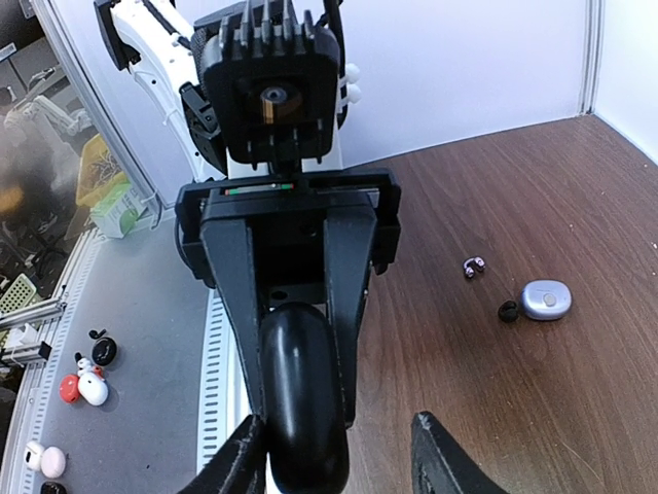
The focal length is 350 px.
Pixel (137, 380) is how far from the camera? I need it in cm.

41.7 centimetres

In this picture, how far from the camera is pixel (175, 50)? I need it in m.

0.250 metres

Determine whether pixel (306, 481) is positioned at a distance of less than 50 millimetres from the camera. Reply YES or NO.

NO

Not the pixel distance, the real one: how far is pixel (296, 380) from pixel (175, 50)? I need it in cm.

29.0 centimetres

